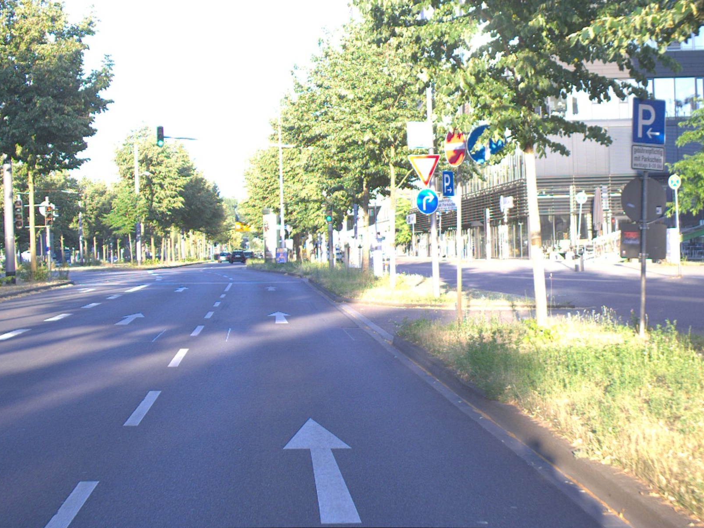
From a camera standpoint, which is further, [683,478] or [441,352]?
[441,352]

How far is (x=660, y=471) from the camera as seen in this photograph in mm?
8449

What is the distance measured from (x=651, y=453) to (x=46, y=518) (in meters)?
3.58

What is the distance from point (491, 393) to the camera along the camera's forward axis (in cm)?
1319

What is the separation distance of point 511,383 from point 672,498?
17.5 feet

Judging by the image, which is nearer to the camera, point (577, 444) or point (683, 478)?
point (683, 478)

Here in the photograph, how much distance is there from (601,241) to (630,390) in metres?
65.0

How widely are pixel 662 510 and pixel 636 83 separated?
12.2 meters

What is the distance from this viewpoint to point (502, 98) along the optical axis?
18.5m

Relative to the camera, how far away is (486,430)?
1207cm

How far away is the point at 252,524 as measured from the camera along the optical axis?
8233 millimetres

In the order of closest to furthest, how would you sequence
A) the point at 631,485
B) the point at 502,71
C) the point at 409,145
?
1. the point at 631,485
2. the point at 502,71
3. the point at 409,145

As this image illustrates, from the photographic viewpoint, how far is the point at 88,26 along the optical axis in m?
48.8

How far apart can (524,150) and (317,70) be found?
2949 centimetres

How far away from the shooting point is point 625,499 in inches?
327

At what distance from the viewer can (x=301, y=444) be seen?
37.8 ft

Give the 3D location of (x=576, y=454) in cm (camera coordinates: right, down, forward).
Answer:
(146, 124, 985)

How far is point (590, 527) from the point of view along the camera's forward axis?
317 inches

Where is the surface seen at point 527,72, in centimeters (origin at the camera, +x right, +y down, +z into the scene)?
(201, -217, 1721)

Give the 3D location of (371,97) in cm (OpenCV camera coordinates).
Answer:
(51, -429, 3924)

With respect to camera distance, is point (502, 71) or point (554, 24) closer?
point (554, 24)

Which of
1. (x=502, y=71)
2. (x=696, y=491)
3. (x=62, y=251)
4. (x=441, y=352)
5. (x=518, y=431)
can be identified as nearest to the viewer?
(x=696, y=491)

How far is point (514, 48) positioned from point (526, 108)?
848mm
